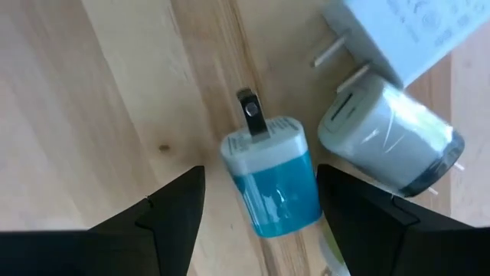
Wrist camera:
<question>If y increases upward from the bottom of the image, is the y of the white plug located at (399, 34) minus the y of the blue plug-in charger located at (264, 149) negative or positive?</question>
<answer>Positive</answer>
<question>Sliding the white plug located at (399, 34) straight sideways in the image until it meets the blue plug-in charger located at (264, 149), which direction would it travel: left or right?</question>
<answer>Left</answer>
<question>To crop this photo so the white plug located at (399, 34) stays in but the blue plug-in charger located at (264, 149) is cut off, which side should I trim from, right or left?</question>
<answer>Left</answer>
